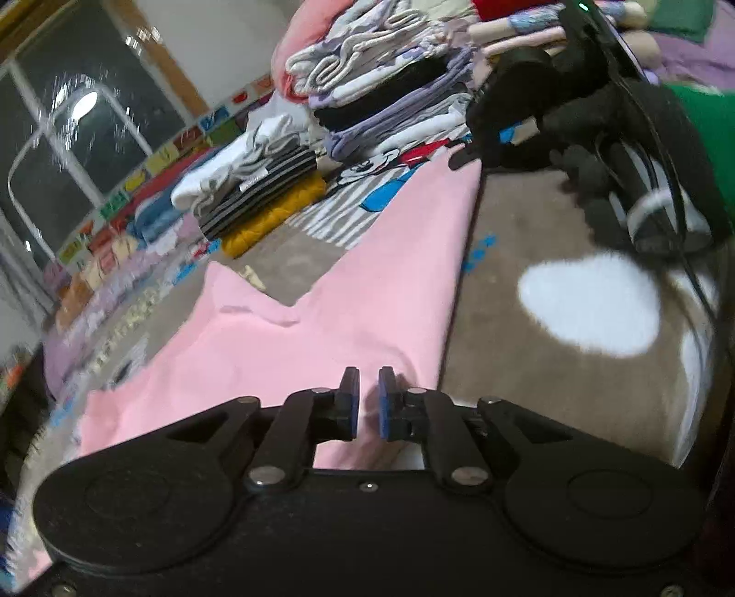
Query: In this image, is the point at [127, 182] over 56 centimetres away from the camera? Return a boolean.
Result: true
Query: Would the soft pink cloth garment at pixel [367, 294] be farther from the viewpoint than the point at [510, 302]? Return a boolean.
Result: true
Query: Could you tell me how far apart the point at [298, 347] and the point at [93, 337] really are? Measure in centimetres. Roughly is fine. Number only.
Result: 125
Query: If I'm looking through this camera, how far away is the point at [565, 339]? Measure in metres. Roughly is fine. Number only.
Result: 0.14
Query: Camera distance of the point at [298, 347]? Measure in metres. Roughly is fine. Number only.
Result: 0.23
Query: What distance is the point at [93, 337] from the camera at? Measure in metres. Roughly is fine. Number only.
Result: 0.98
